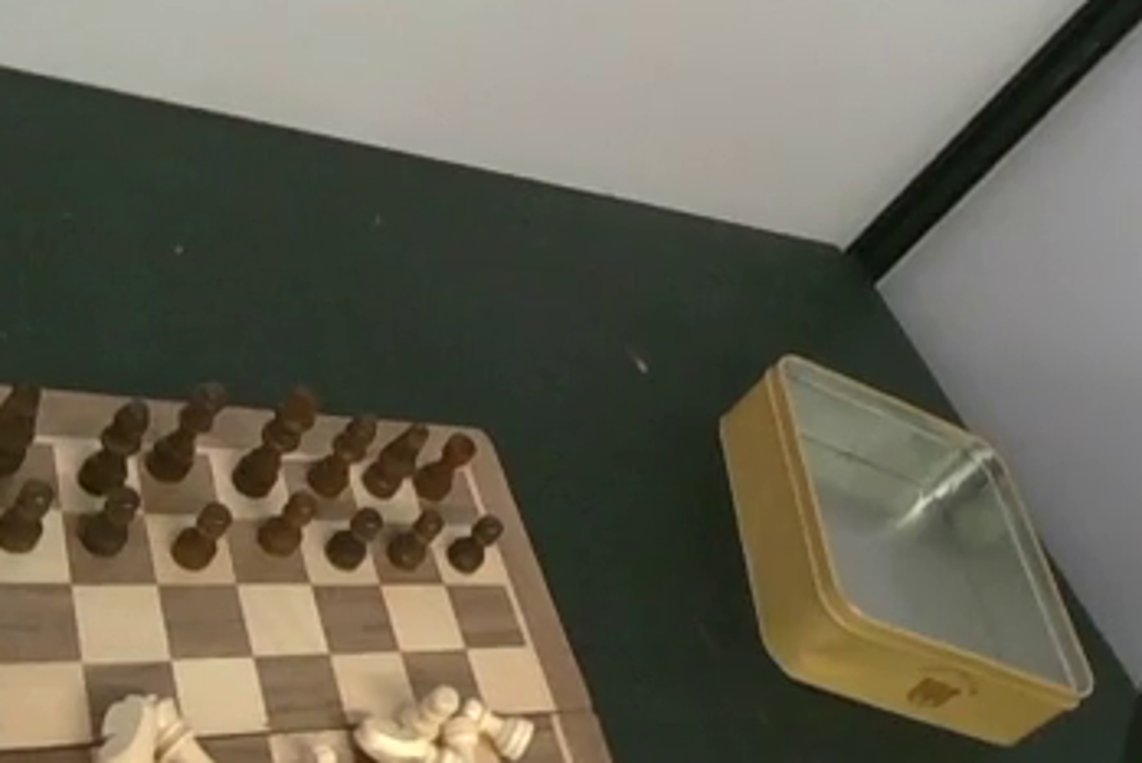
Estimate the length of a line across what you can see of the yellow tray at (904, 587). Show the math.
Physical span ≈ 21.3 cm
Edges: (817, 368), (956, 731)
Apparent span = √((956 − 817)² + (731 − 368)²) = 389 px
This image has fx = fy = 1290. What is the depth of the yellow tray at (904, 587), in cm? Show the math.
Depth = focal length × physical span / apparent span = 1290 × 21.3 / 389 = 70.6 cm
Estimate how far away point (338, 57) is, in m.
0.737
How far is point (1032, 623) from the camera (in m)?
0.724
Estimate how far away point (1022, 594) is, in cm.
74.1
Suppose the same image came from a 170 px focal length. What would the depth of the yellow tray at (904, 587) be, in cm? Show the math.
Depth = focal length × physical span / apparent span = 170 × 21.3 / 389 = 9.3 cm
